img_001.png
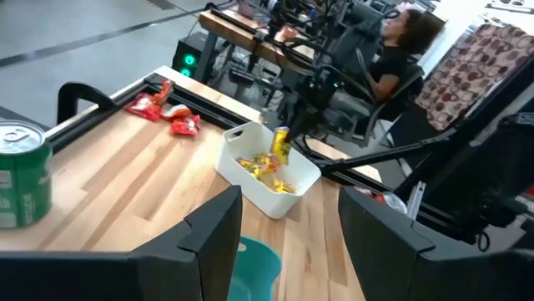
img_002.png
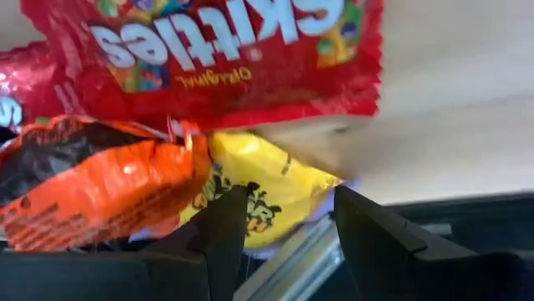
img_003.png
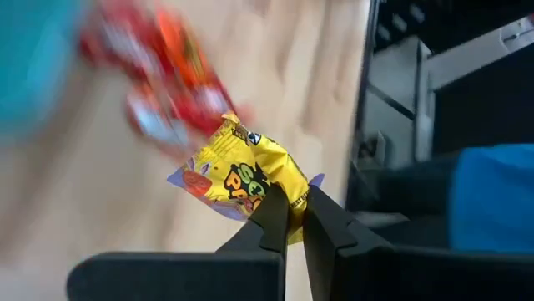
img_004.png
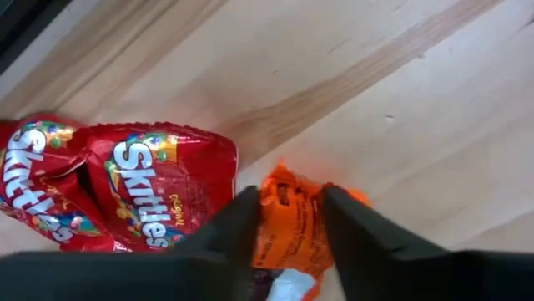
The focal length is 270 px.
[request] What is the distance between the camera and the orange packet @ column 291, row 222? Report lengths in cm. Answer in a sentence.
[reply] From the viewpoint of this photo, the orange packet @ column 291, row 222 is 9.8 centimetres away.
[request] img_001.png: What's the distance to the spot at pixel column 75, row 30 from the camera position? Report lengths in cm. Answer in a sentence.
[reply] The range from the camera to the spot at pixel column 75, row 30 is 254.4 centimetres.
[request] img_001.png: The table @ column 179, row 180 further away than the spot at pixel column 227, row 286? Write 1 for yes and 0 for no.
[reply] 1
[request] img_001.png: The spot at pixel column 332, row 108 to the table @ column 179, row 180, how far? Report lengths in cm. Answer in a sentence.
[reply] The straight-line distance between the spot at pixel column 332, row 108 and the table @ column 179, row 180 is 30.4 centimetres.
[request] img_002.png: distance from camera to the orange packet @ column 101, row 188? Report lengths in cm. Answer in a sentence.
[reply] The depth of the orange packet @ column 101, row 188 is 7.0 centimetres.
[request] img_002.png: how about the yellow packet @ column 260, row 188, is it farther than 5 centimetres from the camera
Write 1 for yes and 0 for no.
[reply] 1
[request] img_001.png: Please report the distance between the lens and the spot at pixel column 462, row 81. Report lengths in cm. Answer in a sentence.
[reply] The estimated depth of the spot at pixel column 462, row 81 from the camera is 302.3 centimetres.
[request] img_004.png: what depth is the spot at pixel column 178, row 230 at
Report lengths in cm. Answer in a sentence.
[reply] The estimated depth of the spot at pixel column 178, row 230 from the camera is 11.1 centimetres.
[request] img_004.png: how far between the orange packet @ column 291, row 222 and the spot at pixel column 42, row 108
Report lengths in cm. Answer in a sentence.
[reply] The estimated distance from the spot at pixel column 42, row 108 to the orange packet @ column 291, row 222 is 11.5 centimetres.
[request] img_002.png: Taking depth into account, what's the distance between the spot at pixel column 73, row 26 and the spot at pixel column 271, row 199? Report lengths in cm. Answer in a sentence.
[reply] Going straight from the spot at pixel column 73, row 26 to the spot at pixel column 271, row 199 covers 8.3 centimetres.
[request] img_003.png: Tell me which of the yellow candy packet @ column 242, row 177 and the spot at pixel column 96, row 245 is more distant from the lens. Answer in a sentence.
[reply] Of the yellow candy packet @ column 242, row 177 and the spot at pixel column 96, row 245, the one farther from the camera is the spot at pixel column 96, row 245.
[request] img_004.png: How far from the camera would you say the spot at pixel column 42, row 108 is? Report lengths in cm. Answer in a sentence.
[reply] The spot at pixel column 42, row 108 has a depth from the camera of 11.5 centimetres.
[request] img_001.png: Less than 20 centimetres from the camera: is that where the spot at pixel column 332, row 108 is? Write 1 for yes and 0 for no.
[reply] 0
